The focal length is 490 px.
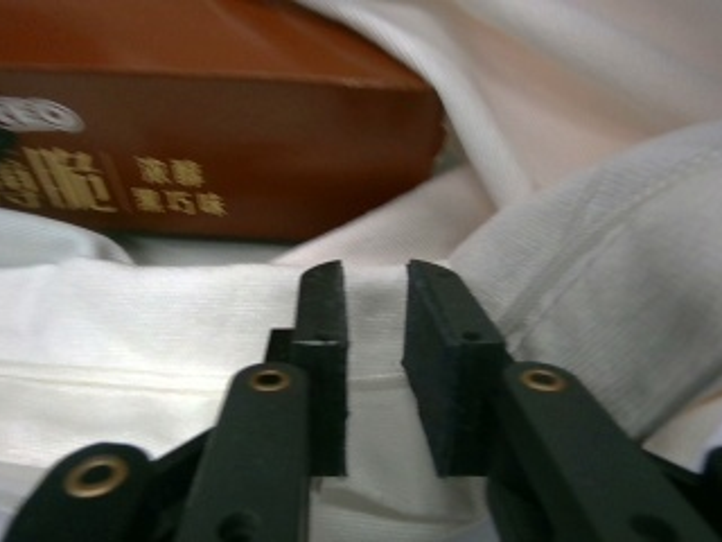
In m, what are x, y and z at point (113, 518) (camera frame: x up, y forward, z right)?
(-0.026, 0.049, -0.026)

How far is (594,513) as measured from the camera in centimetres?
4.9

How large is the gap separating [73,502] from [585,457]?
0.056 meters

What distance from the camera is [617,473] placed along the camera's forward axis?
5.4 cm

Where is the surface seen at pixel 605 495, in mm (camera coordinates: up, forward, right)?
(-23, 51, 25)

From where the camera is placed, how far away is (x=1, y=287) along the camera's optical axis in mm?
116

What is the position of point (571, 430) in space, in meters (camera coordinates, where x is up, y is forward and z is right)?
(-0.019, 0.061, 0.025)

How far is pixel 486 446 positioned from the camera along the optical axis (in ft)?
0.253

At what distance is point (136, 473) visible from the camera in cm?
5.5

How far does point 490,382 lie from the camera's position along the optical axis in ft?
0.246

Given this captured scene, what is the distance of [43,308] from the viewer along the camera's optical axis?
0.110 meters

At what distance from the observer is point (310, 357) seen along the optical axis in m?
0.073

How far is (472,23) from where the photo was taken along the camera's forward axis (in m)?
0.142
